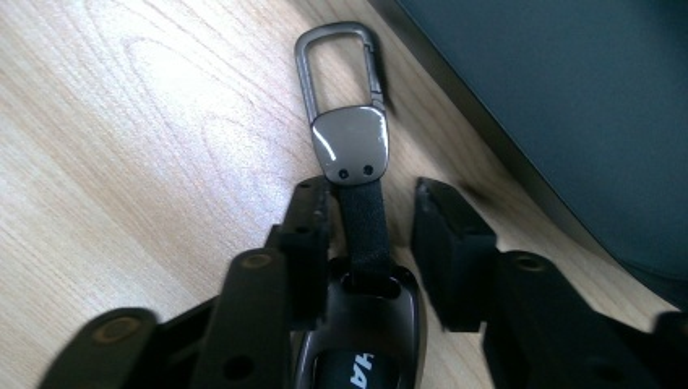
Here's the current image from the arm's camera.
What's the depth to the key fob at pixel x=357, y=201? 8.7 cm or so.
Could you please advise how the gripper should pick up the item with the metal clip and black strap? Close the jaws gently on the black strap so the glossy surfaces don't get scratched.
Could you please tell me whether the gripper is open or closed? The gripper is open, with a gap between its two jaws.
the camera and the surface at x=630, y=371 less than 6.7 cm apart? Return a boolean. true
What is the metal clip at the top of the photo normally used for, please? Attaching keys to a bag or belt loop
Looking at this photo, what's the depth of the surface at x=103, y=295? Maybe 12.2 cm.
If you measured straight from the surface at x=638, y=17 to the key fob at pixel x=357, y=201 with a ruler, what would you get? Around 8.5 cm, point to point.
